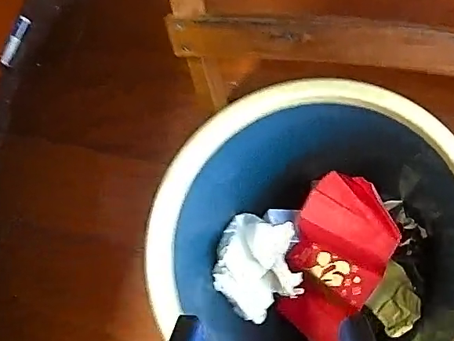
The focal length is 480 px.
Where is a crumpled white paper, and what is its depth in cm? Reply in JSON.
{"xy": [251, 265], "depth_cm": 40.4}
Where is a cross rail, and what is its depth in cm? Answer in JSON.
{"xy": [372, 39], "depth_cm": 42.3}
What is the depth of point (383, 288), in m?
0.42
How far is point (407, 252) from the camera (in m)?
0.45
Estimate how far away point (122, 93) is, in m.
0.67
